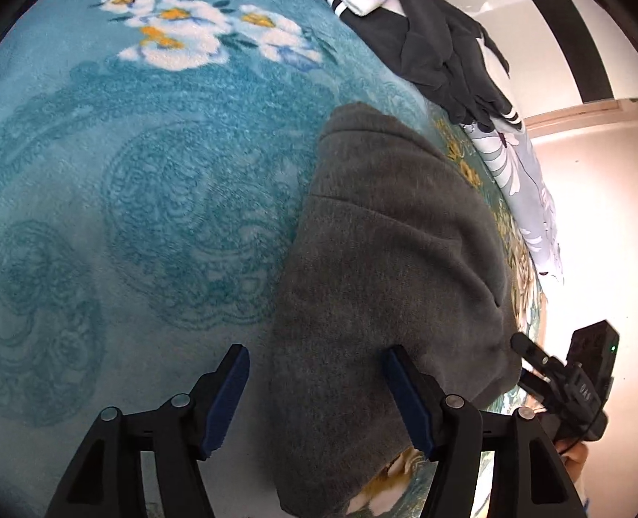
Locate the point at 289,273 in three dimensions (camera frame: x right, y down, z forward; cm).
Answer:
(-1.5, 0.7, 13.4)

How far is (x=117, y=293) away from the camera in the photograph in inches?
4.05

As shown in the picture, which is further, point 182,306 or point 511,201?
point 511,201

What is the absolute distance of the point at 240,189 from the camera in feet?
0.490

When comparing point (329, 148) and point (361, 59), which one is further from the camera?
point (361, 59)

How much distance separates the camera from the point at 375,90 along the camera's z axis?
24.0 cm

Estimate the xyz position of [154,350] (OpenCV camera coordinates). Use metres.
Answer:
(-0.084, 0.045, 0.109)

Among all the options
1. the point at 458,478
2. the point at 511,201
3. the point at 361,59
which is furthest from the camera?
the point at 511,201

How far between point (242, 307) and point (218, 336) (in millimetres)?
21

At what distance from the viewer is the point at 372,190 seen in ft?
0.418

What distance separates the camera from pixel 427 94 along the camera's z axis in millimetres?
285

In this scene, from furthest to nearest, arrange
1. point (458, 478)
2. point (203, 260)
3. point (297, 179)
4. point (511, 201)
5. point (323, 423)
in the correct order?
1. point (511, 201)
2. point (297, 179)
3. point (203, 260)
4. point (323, 423)
5. point (458, 478)

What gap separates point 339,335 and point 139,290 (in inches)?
4.03

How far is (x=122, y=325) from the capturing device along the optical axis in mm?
102

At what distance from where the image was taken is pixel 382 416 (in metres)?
0.105

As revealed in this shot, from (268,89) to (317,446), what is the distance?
232 millimetres

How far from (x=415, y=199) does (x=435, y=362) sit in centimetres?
8.5

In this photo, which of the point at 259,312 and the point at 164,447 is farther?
the point at 259,312

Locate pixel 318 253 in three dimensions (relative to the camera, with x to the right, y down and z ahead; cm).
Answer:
(0.0, -0.2, 12.6)

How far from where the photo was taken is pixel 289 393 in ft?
0.366

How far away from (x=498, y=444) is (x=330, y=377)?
0.077m

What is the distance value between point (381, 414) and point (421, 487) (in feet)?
0.820

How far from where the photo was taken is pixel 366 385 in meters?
0.108
